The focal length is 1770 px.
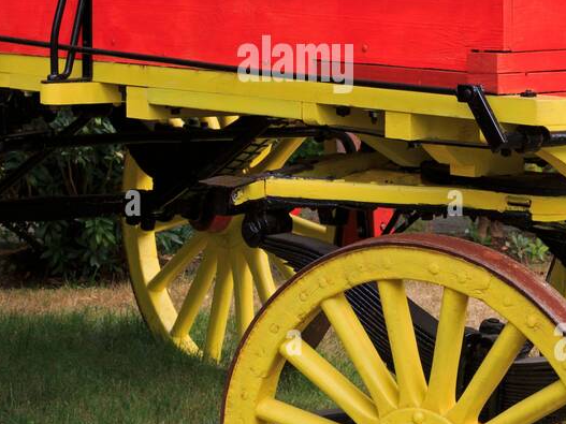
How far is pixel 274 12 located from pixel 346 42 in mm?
248

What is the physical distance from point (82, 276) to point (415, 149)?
4376 millimetres

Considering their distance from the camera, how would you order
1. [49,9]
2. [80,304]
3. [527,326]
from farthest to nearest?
[80,304], [49,9], [527,326]

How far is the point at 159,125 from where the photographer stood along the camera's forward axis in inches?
226

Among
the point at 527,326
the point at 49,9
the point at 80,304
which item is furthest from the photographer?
the point at 80,304

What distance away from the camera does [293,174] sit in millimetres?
4478

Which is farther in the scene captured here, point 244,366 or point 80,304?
point 80,304

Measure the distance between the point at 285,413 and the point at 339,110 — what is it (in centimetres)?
71

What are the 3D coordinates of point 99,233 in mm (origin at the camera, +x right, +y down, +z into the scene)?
(-866, 101, 8360)

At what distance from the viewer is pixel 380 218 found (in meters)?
6.06

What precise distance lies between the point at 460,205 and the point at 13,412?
7.73ft

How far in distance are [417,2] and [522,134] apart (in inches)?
15.3

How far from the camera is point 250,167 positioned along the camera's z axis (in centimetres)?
657

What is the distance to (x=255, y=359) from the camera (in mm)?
3986

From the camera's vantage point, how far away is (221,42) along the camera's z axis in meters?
4.29

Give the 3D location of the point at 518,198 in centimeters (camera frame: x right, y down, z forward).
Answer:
(52, -3, 390)

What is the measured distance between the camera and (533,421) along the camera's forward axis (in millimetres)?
3710

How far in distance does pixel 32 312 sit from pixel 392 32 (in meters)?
4.06

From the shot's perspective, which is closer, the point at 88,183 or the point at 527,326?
the point at 527,326

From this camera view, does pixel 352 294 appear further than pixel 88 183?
No

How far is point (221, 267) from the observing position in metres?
6.73

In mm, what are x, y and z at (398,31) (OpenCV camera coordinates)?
(251, -390, 3809)

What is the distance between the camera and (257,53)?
418cm
